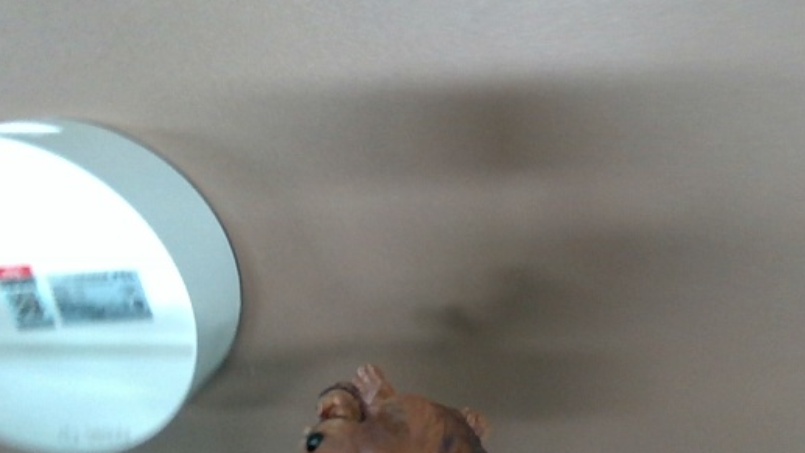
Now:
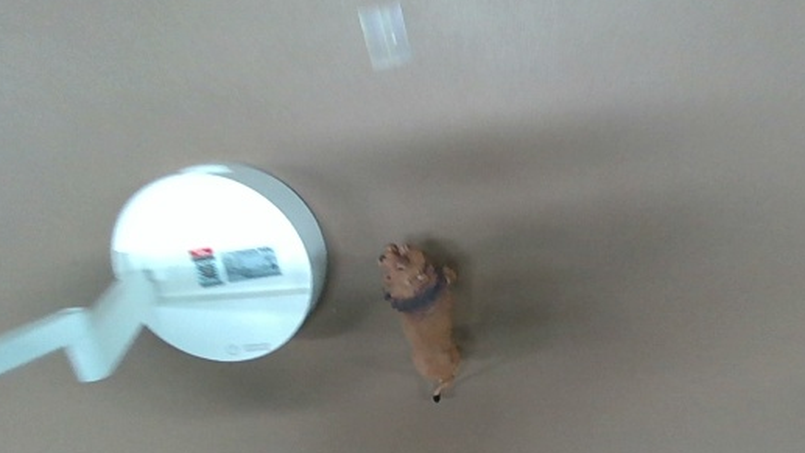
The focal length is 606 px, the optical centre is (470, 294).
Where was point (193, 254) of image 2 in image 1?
[1, 275]
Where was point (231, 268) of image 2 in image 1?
[66, 303]
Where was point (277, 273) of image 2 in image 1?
[145, 316]
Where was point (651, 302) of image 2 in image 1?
[765, 389]
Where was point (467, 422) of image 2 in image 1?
out of view
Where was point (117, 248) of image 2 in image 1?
out of view
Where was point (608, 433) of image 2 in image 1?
out of view
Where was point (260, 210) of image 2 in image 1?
[105, 207]
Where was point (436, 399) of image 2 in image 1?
out of view
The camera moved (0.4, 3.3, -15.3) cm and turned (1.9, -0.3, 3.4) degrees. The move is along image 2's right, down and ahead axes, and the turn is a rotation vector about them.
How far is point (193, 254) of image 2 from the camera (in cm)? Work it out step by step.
In image 1: (1, 275)
Lens distortion: small
With the camera's turn undone = (1, 275) rotated by (-1.9, 0.3, -3.4) degrees = (6, 323)
Disparity in x = 6 − 193 = -187 px
Pixels from centre = 6 − 470 = -464 px
Depth = (focal length × move right − pixels from centre × move ahead) ÷ disparity = (606 × 0.4 − (-464) × (-15.3)) ÷ (-187) = (242.4 − 7099.2) ÷ (-187) = -6856.8 ÷ (-187) = 36.7 cm
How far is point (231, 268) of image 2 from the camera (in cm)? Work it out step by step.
In image 1: (66, 303)
Lens distortion: small
With the camera's turn undone = (66, 303) rotated by (-1.9, 0.3, -3.4) degrees = (72, 347)
Disparity in x = 72 − 231 = -159 px
Pixels from centre = 72 − 470 = -398 px
Depth = (focal length × move right − pixels from centre × move ahead) ÷ disparity = (606 × 0.4 − (-398) × (-15.3)) ÷ (-159) = (242.4 − 6089.4) ÷ (-159) = -5847 ÷ (-159) = 36.8 cm
